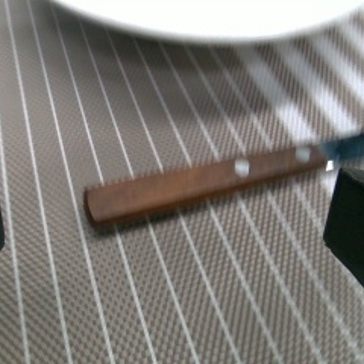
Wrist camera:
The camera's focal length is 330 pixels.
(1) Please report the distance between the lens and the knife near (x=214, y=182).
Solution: About 13.3 centimetres
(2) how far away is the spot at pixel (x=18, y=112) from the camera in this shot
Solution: About 14.5 centimetres
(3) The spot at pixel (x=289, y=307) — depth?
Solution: About 11.9 centimetres
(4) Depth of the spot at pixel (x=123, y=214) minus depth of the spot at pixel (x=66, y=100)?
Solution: About -3.1 centimetres
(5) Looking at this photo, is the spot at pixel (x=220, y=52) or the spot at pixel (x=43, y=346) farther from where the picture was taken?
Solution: The spot at pixel (x=220, y=52)
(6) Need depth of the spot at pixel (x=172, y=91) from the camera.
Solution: About 16.3 centimetres
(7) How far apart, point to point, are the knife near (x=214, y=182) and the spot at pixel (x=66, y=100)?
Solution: About 8.1 centimetres
